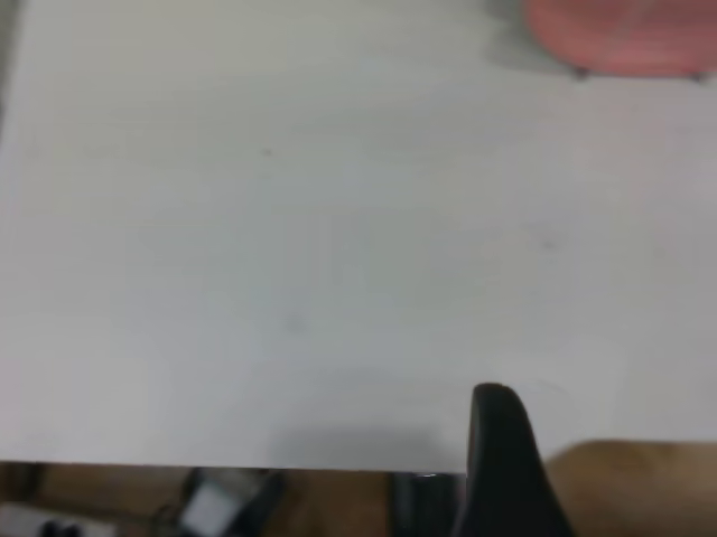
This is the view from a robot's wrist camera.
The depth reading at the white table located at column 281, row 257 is nineteen inches.
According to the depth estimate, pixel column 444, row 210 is nineteen inches from the camera.
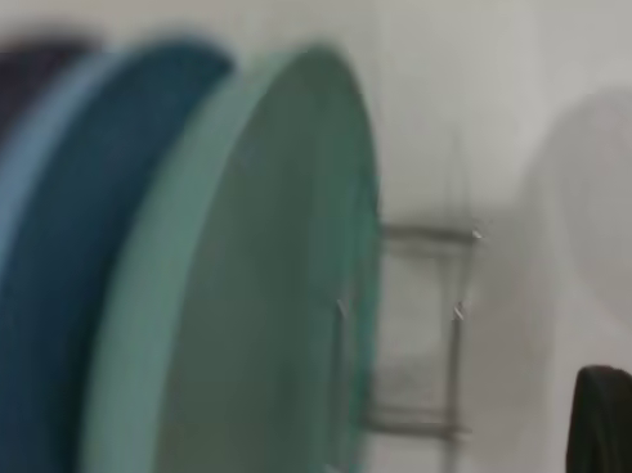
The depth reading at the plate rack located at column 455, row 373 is thirteen inches.
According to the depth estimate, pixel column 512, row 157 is thirteen inches from the camera.
